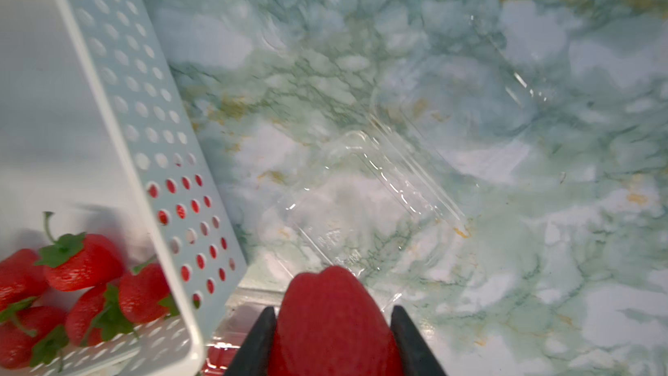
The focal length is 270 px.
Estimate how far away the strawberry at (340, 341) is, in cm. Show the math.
Actual size ≈ 3.3 cm
Endpoints: (272, 341), (395, 341)
Apparent size = 395 - 272 = 123 px
Distance from the camera = focal length · actual size / apparent size = 270 · 3.3 / 123 = 7.2 cm
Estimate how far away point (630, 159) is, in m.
0.198
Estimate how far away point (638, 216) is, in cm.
20.0
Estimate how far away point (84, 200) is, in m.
0.222
